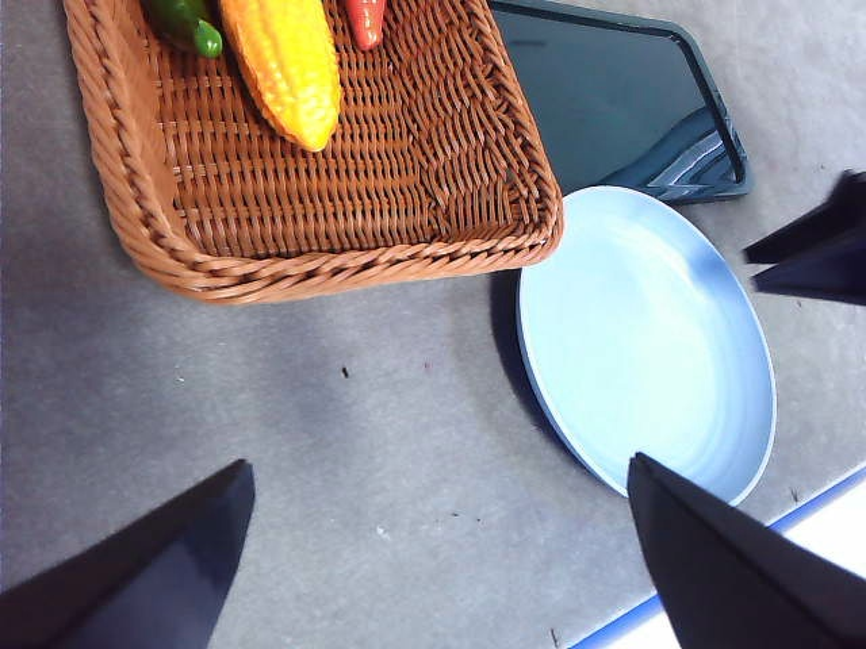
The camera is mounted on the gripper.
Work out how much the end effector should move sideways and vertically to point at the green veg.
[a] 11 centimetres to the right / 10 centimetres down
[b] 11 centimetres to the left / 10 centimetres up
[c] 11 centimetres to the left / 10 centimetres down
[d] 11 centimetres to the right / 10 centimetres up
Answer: [b]
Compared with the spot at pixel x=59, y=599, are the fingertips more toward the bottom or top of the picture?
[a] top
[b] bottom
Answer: [a]
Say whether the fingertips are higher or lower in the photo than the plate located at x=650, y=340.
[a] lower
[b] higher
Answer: [a]
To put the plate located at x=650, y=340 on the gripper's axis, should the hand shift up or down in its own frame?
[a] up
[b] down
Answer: [b]
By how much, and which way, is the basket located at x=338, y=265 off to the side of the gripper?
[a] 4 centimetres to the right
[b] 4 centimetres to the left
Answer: [b]
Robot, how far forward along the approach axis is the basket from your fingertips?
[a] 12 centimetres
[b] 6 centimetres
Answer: [a]
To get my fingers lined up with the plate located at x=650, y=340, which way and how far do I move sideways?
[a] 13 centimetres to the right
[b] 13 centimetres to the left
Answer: [a]
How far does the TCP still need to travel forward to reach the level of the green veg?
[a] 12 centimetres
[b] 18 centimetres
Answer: [b]
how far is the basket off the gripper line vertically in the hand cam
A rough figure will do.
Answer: 1 centimetre up
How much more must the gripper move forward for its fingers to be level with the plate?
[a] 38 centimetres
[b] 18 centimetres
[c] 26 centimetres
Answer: [c]
